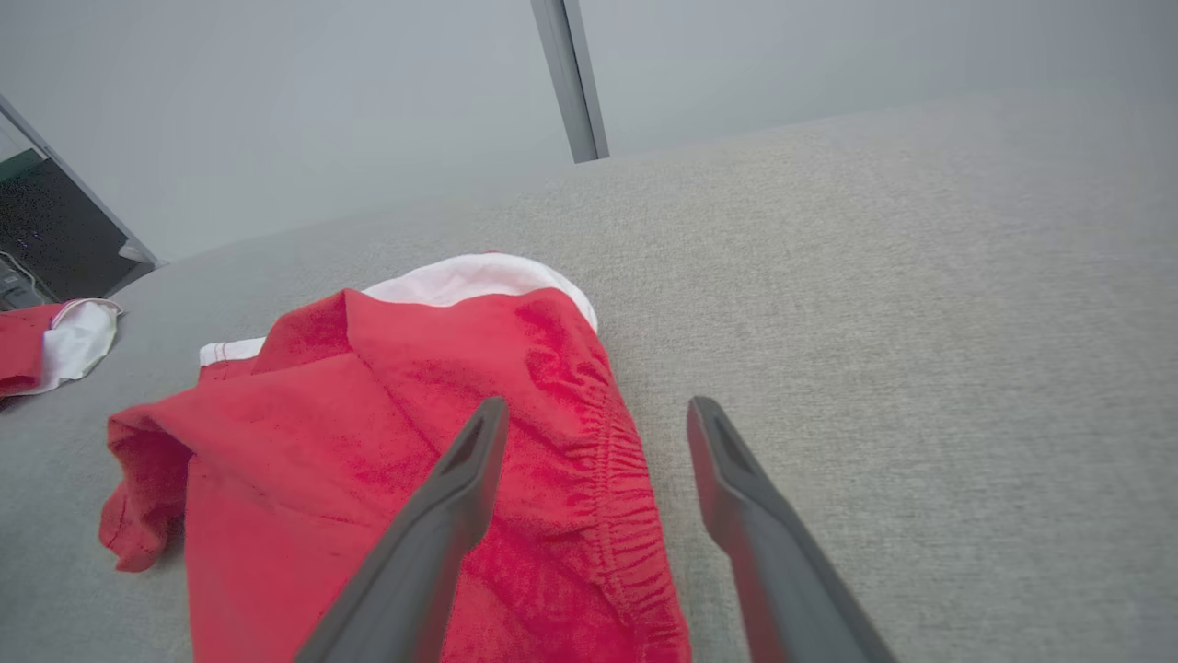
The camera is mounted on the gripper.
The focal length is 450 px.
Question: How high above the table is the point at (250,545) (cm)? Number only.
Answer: 2.8

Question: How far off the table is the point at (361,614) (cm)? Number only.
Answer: 9.4

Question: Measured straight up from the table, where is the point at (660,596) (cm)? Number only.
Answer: 1.7

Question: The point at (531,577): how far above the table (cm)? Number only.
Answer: 1.8

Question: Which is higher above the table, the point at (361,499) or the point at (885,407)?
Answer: point at (361,499)

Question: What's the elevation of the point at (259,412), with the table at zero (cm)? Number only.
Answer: 5.4

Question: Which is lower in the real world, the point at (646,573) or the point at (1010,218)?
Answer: point at (1010,218)

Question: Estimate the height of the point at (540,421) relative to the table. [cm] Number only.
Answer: 4.6

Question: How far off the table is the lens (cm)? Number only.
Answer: 15.0

